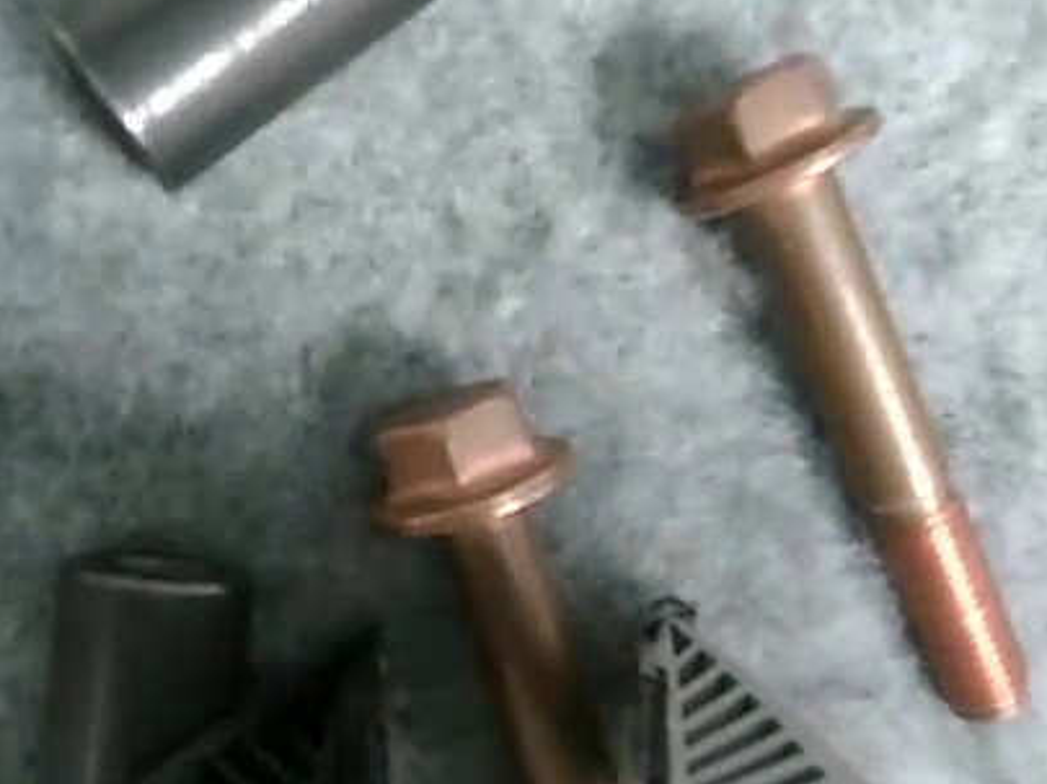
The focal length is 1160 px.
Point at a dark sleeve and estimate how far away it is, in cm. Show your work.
Position in the image: (143, 653)
Opposite edges: (43, 704), (210, 724)
Apparent size = sqrt((210 - 43)^2 + (724 - 704)^2) = 168 px
Real size ≈ 1.5 cm
Depth = focal length * real size / apparent size = 1160 * 1.5 / 168 = 10.4 cm
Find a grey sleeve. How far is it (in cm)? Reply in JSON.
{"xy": [259, 19], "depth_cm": 9.8}
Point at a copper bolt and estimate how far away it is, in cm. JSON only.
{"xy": [464, 459], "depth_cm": 10.5}
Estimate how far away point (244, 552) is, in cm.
11.6
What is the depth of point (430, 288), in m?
0.117
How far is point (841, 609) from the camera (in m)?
0.130
